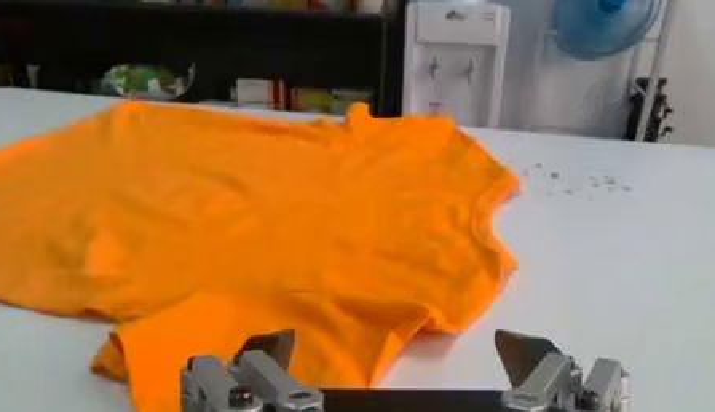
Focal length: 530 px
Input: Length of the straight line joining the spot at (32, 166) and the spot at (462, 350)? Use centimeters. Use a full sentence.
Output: The Euclidean distance from the spot at (32, 166) to the spot at (462, 350) measures 48.4 centimeters.
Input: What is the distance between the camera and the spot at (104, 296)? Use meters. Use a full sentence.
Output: The spot at (104, 296) is at a depth of 0.342 meters.
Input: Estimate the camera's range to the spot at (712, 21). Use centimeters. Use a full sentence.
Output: Seen from the camera, the spot at (712, 21) lies at a depth of 165.8 centimeters.
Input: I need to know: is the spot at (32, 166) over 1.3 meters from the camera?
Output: No
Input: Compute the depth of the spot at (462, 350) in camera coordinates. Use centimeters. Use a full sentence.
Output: From the lens, the spot at (462, 350) is about 30.7 centimeters away.
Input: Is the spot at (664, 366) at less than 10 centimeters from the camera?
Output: No
